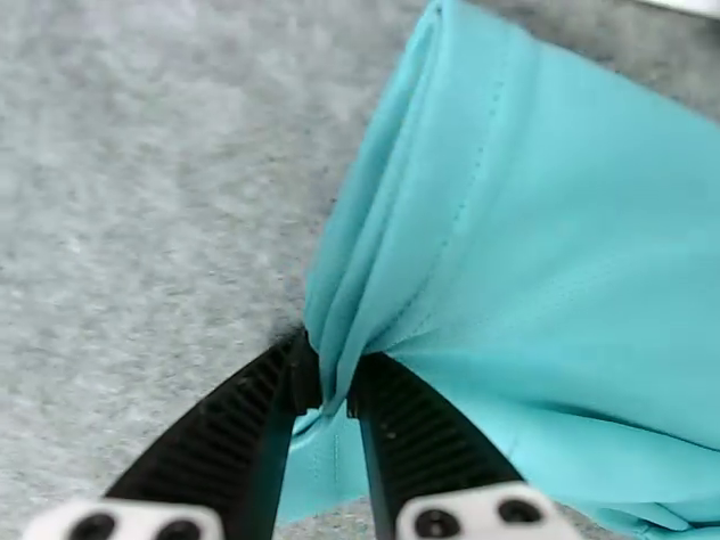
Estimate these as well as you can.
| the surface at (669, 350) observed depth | 14.0 centimetres |
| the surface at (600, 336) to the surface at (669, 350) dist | 2.0 centimetres |
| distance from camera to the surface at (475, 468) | 8.7 centimetres |
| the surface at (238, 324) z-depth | 15.0 centimetres |
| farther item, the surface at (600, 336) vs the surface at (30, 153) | the surface at (600, 336) |
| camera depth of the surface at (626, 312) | 13.4 centimetres |
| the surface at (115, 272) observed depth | 13.6 centimetres |
